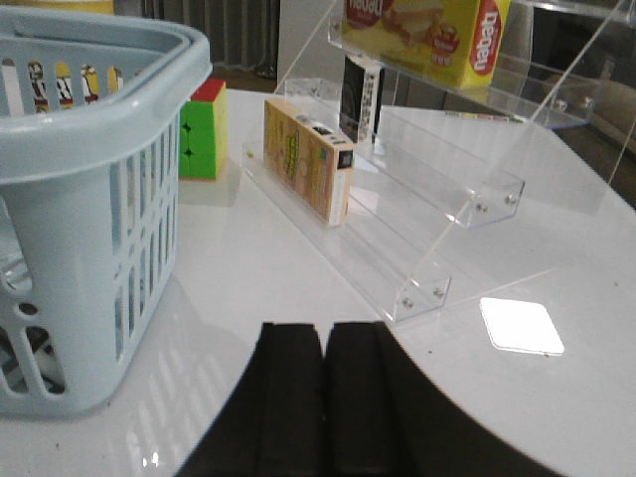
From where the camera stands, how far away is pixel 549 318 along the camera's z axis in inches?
15.83

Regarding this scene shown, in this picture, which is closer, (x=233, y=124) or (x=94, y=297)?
(x=94, y=297)

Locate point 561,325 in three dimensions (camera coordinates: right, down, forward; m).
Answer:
(0.198, 0.079, 0.395)

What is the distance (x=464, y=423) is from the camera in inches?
2.92

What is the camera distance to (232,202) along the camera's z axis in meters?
0.524

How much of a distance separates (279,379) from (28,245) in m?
0.162

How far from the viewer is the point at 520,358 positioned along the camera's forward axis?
360 millimetres

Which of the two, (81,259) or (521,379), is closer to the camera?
(81,259)

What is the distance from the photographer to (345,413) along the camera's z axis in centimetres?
8.2

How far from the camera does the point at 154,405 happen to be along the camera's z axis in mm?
299

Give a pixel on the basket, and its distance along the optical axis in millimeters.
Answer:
(90,199), 204 millimeters

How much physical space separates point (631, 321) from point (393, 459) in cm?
42.0

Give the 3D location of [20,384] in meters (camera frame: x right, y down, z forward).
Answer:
(-0.159, 0.085, 0.266)

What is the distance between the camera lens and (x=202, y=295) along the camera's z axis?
15.33 inches

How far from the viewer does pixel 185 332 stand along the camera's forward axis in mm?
354

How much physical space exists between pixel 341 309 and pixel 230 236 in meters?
0.141

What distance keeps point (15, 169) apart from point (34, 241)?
0.045 metres

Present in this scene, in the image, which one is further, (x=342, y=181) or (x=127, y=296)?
(x=342, y=181)
